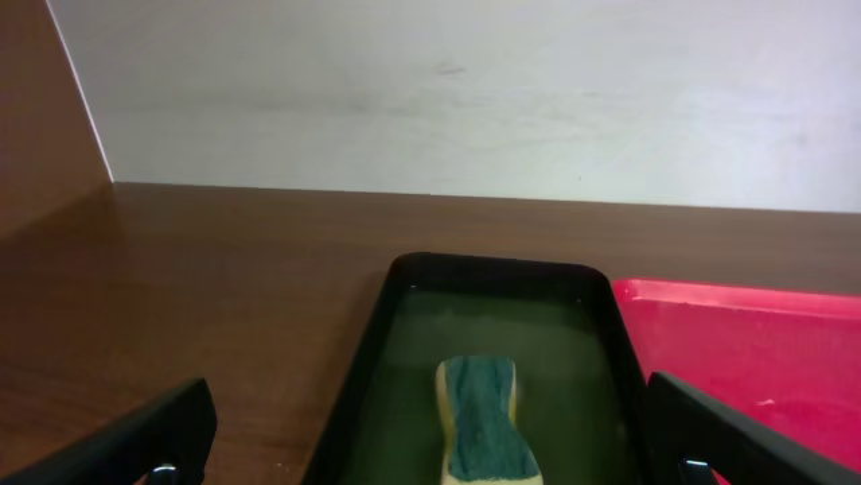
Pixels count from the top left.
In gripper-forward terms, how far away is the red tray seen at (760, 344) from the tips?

8.4 in.

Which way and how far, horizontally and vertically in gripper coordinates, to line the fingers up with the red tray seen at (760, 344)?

Right 10.7 in / down 6.3 in.

